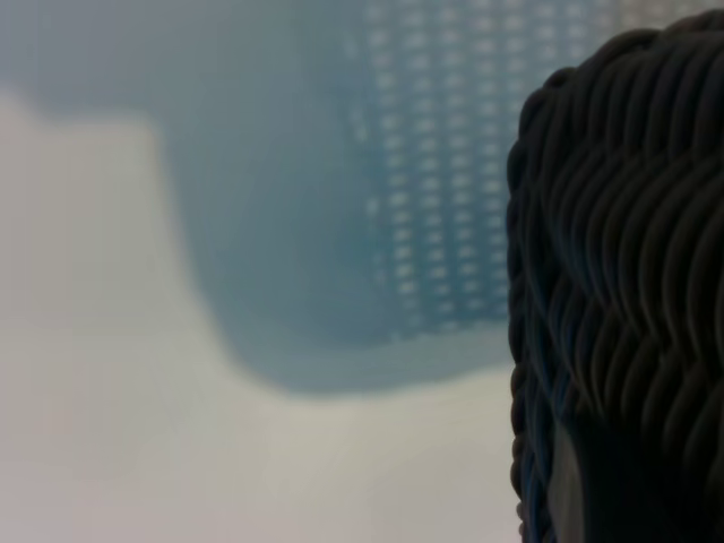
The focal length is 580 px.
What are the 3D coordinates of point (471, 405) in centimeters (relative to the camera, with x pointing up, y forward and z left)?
(-5.1, 20.2, -3.5)

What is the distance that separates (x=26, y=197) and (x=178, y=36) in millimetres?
55

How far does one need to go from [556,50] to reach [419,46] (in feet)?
0.139

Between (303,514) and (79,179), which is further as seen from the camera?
(303,514)

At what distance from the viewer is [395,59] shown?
160mm

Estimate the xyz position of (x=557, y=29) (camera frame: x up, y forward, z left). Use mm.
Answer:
(66, 170, -54)

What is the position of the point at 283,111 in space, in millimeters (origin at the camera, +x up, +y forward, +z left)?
(39, 156, 23)

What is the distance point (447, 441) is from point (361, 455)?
0.030 metres

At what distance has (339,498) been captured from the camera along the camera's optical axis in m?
0.201

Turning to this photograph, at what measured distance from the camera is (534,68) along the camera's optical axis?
17.1cm

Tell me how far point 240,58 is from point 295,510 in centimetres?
14.6

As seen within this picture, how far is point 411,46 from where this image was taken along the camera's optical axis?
0.526ft

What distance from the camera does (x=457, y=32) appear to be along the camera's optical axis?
162mm

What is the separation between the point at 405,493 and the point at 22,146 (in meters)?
0.160

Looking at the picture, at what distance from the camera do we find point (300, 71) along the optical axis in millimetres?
155

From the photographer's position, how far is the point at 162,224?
15.8 cm

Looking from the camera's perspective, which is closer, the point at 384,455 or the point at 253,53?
the point at 253,53

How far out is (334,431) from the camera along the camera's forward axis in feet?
0.634

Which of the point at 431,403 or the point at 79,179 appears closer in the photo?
the point at 79,179

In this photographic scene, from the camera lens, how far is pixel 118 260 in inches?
6.22
